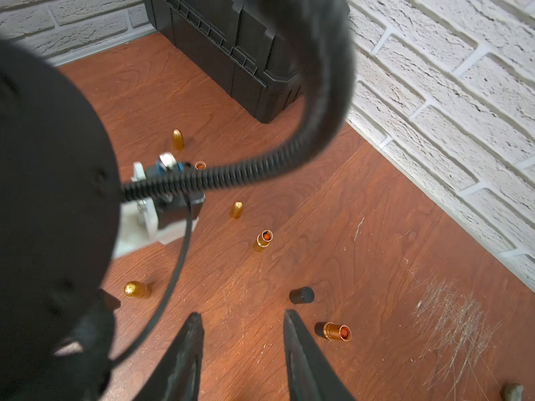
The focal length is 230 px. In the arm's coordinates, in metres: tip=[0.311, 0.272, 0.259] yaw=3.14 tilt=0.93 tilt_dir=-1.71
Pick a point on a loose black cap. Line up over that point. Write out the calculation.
Loose black cap: at (301, 295)
Where the gripper would land: (215, 319)
Offset right in the picture ≈ 0.111 m
Offset up in the picture ≈ 0.027 m
Picture right, in the arm's axes = (cos(yaw), sin(yaw)) = (cos(3.14), sin(3.14)) = (-1.000, 0.002)
Picture up, in the arm's axes = (-sin(yaw), cos(yaw)) = (-0.002, -1.000)
Move = offset right × picture right + offset up × picture up = 0.111 × (-1.000, 0.002) + 0.027 × (-0.002, -1.000) = (-0.111, -0.027) m
Target = tip + move = (0.311, 0.272) + (-0.111, -0.027) = (0.200, 0.245) m
Length of the move = √((-0.111)² + (-0.027)²) = 0.114 m
Lined up to begin with (within 0.02 m)? 0.114 ≥ 0.02, so no
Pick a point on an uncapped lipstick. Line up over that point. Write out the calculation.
Uncapped lipstick: at (333, 331)
Where the gripper would land: (215, 319)
Offset right in the picture ≈ 0.148 m
Offset up in the picture ≈ -0.013 m
Picture right, in the arm's axes = (cos(yaw), sin(yaw)) = (cos(3.14), sin(3.14)) = (-1.000, 0.002)
Picture up, in the arm's axes = (-sin(yaw), cos(yaw)) = (-0.002, -1.000)
Move = offset right × picture right + offset up × picture up = 0.148 × (-1.000, 0.002) + (-0.013) × (-0.002, -1.000) = (-0.148, 0.013) m
Target = tip + move = (0.311, 0.272) + (-0.148, 0.013) = (0.163, 0.285) m
Length of the move = √((-0.148)² + 0.013²) = 0.149 m
Lined up to begin with (within 0.02 m)? 0.149 ≥ 0.02, so no
